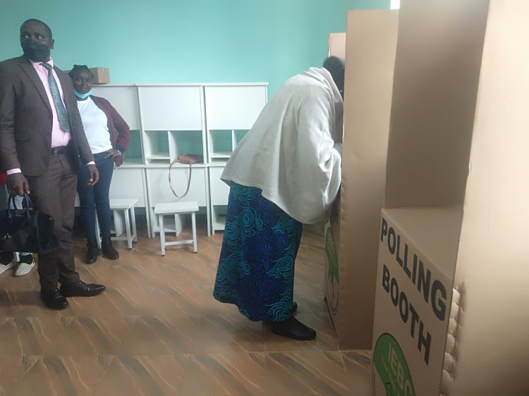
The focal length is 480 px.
Input: Does the white shawl fall at a range of less than 4.4 metres from the camera?
Output: yes
Input: Does the black leather shoe at (81, 289) fall at a range of less than 2 metres from the camera?
Output: no
Input: Does the cardboard box at (361, 176) fall at a range of less than 3.4 metres from the camera?
Output: yes
Input: Does the woman in red cardigan fall at a range of less than 2 metres from the camera?
Output: no
